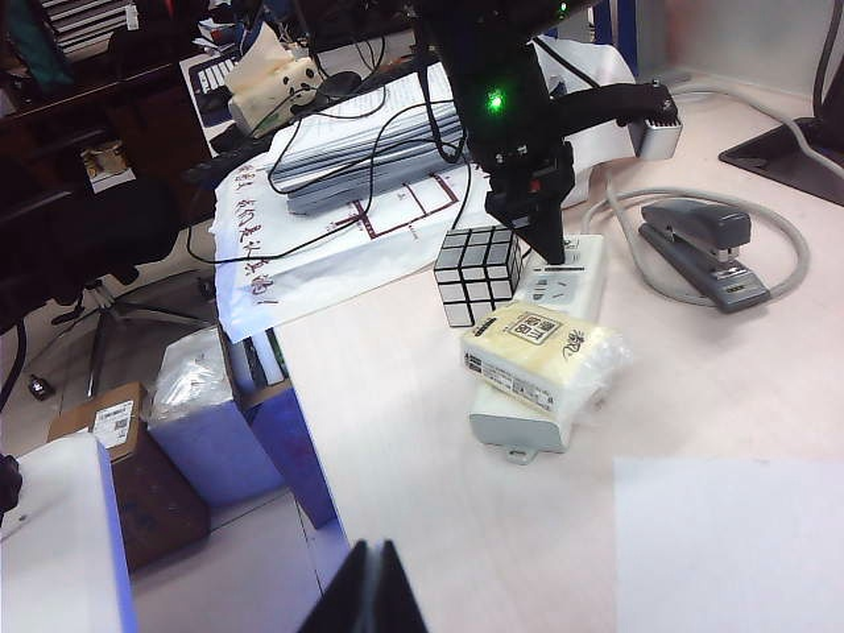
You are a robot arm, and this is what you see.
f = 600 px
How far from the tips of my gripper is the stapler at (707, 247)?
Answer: ~39.6 centimetres
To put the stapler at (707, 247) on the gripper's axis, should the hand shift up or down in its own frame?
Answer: down
